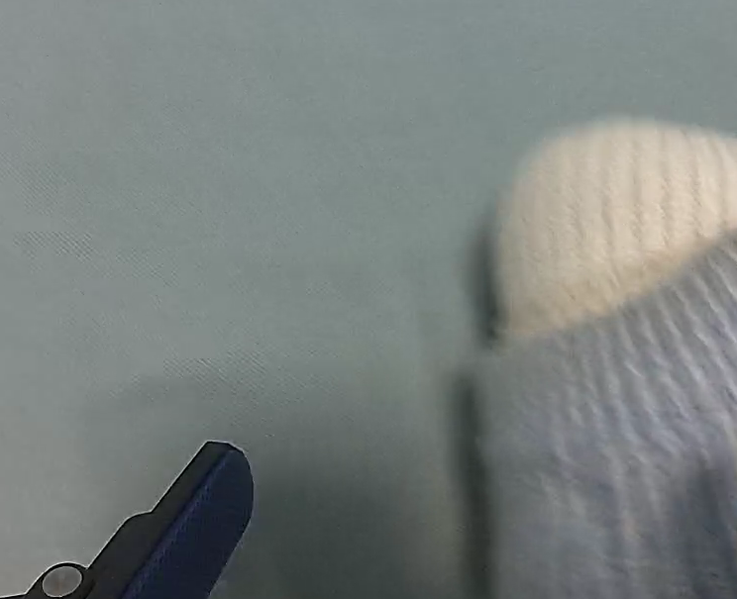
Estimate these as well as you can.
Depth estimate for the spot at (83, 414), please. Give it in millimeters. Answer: 168 millimeters, roughly.
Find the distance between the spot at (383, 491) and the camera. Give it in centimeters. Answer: Roughly 19.3 centimeters from the viewpoint.
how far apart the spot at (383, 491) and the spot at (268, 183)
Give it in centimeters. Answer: About 10.8 centimeters, straight-line.
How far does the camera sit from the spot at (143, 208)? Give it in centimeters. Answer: It's 18.9 centimeters away.
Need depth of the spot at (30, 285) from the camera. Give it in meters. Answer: It's 0.172 meters away.
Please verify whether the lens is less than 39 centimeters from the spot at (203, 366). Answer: Yes.
